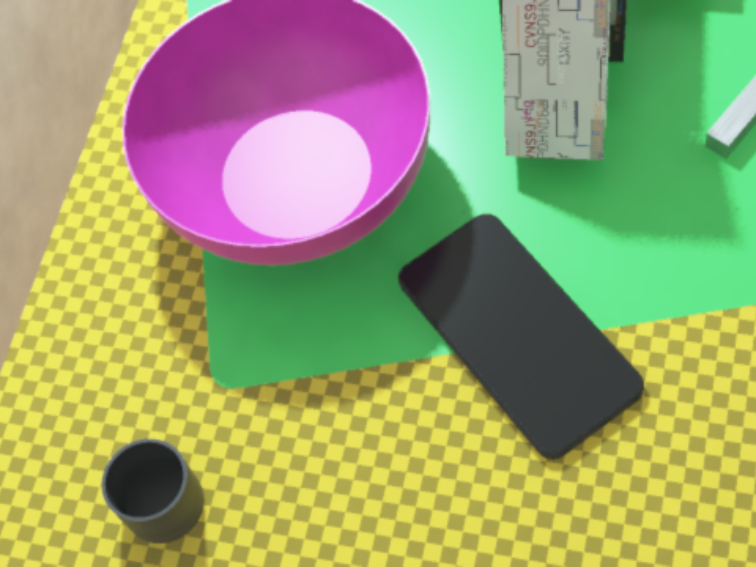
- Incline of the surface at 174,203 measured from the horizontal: 53°
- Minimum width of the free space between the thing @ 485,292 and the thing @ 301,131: 3 cm
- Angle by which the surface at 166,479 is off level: 0°
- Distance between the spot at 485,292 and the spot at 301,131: 16 cm
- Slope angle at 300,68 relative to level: 43°
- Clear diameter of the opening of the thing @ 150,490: 4 cm
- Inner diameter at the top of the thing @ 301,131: 17 cm
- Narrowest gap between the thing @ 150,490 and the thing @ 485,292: 15 cm
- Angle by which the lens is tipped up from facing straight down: 29°
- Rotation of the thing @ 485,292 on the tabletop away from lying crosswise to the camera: 55°
